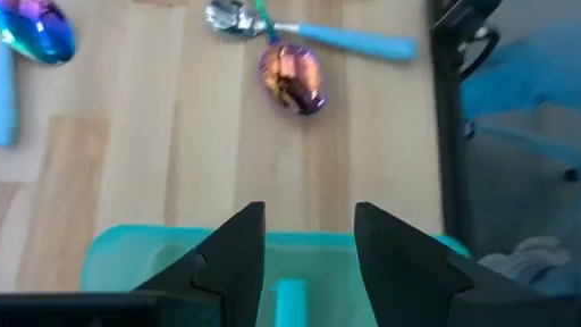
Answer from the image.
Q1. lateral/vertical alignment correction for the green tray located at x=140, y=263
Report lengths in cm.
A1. 9.8 centimetres to the left and 9.1 centimetres down

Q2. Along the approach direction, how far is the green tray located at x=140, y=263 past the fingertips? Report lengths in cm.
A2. 9.9 centimetres

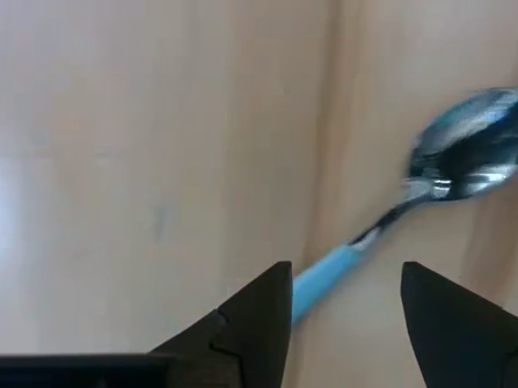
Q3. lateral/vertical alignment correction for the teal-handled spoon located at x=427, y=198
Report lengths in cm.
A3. 2.9 centimetres to the right and 1.6 centimetres up

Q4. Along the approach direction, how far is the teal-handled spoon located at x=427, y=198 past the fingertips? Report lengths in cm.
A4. 2.6 centimetres

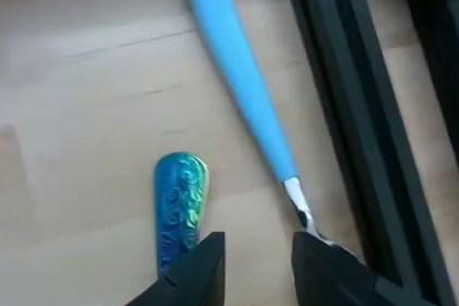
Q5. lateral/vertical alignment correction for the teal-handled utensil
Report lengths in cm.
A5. 0.8 centimetres to the left and 4.4 centimetres up

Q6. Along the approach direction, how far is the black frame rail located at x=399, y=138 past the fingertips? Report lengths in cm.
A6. 4.5 centimetres

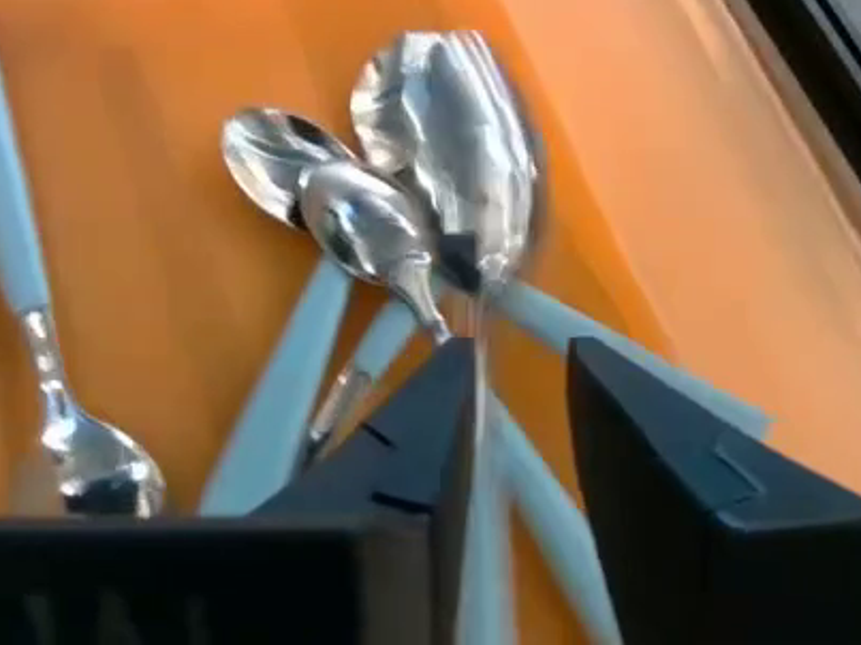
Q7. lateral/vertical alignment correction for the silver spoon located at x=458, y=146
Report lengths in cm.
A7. 1.4 centimetres to the left and 2.3 centimetres up

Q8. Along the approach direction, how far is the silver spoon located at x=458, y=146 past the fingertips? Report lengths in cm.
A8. 7.3 centimetres

